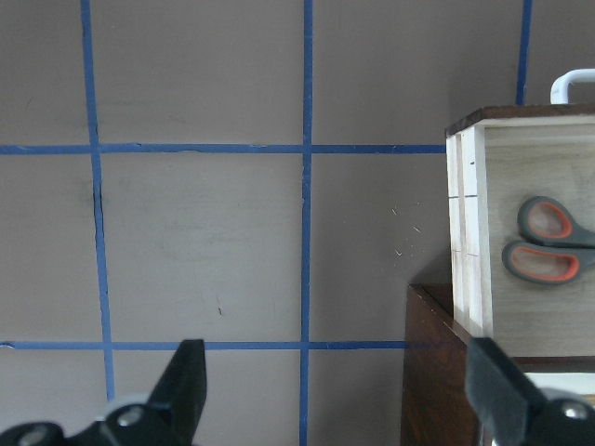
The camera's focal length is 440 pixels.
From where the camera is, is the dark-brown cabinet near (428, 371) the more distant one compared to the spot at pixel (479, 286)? Yes.
